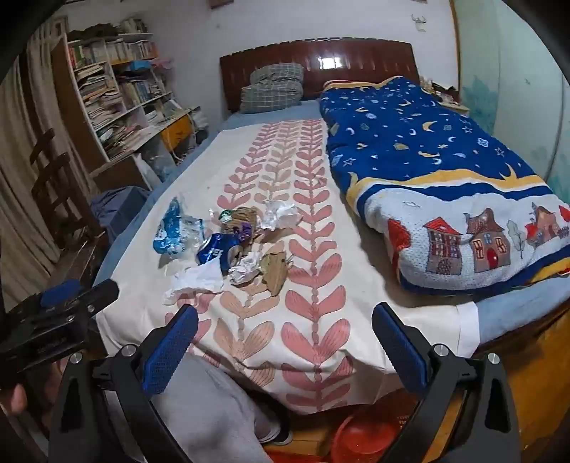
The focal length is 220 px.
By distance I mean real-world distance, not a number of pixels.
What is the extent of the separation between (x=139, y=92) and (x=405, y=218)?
2.03 m

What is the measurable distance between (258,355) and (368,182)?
0.40m

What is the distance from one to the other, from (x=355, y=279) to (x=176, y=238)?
1.371 feet

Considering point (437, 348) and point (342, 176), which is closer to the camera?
point (437, 348)

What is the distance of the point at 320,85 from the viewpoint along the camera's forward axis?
59.64 inches

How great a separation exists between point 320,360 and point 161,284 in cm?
39.8

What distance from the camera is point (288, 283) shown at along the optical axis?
0.40m

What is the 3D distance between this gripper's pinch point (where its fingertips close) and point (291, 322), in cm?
21.8

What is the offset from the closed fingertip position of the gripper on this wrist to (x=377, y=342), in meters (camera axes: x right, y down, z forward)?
(0.132, 0.102, 0.143)

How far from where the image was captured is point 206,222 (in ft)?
1.95

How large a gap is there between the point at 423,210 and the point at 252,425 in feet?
1.51

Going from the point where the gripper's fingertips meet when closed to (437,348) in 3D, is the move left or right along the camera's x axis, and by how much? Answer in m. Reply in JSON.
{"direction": "right", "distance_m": 0.062}

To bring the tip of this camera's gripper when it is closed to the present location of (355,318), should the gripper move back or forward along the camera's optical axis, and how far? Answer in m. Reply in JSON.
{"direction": "forward", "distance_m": 0.181}

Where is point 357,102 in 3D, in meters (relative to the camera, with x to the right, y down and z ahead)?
(0.419, -0.809, 1.008)

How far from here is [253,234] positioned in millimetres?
493

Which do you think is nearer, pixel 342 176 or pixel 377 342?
pixel 377 342

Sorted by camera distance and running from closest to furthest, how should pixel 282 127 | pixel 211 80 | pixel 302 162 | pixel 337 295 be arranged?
pixel 337 295 → pixel 302 162 → pixel 282 127 → pixel 211 80

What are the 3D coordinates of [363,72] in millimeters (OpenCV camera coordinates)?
(686, -1498, 1375)

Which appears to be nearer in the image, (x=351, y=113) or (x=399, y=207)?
(x=399, y=207)

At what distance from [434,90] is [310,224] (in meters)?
2.10

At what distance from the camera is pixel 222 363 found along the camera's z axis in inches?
12.78

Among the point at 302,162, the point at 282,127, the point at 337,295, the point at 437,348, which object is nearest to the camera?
the point at 437,348

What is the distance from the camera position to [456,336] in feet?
0.79

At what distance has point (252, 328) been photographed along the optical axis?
320mm

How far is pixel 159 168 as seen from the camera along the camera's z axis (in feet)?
4.49

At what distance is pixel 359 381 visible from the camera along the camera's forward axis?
0.926 ft

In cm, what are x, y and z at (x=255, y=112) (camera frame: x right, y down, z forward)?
(-21.1, -99.1, 142.8)
